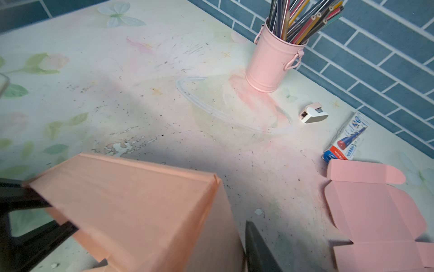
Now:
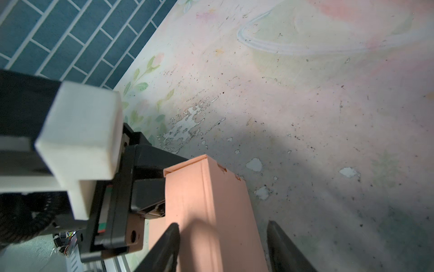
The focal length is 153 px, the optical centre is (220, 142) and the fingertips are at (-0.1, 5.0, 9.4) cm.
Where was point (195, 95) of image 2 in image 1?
[124, 130]
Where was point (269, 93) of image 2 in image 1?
[207, 146]
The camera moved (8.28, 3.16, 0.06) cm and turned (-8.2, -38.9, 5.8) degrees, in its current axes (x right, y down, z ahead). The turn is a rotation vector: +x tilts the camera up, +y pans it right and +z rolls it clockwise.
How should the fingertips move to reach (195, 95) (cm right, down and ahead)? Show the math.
In image 1: (124, 130)
Lens distortion: small
Corrected for the turn = (124, 130) rotated by (8.2, 38.9, -5.8) degrees = (236, 114)
Disparity in x = 236 - 195 = 41 px
Pixels from centre = 236 - 220 = 16 px
Depth = (focal length · move right - pixels from centre · move ahead) / disparity = (153 · 8.28 - 16 · 0.06) / 41 = (1266.84 - 0.96) / 41 = 1265.88 / 41 = 30.9 cm
Right of the camera ≈ -5.1 cm
Down from the camera ≈ -8.8 cm
Offset = (right, down, depth) - fingertips = (-5.1, -8.8, 30.9) - (-0.1, 5.0, 9.4) = (-5.0, -13.8, 21.5) cm
Between the fingers? no
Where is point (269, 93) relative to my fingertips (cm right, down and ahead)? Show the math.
In image 1: (207, 146)
Lens distortion: small
Corrected for the turn = (207, 146) rotated by (8.2, 38.9, -5.8) degrees = (323, 117)
Disparity in x = 323 - 269 = 54 px
Pixels from centre = 323 - 220 = 103 px
Depth = (focal length · move right - pixels from centre · move ahead) / disparity = (153 · 8.28 - 103 · 0.06) / 54 = (1266.84 - 6.18) / 54 = 1260.66 / 54 = 23.3 cm
Right of the camera ≈ 7.4 cm
Down from the camera ≈ -6.8 cm
Offset = (right, down, depth) - fingertips = (7.4, -6.8, 23.3) - (-0.1, 5.0, 9.4) = (7.5, -11.8, 13.9) cm
Between the fingers? no
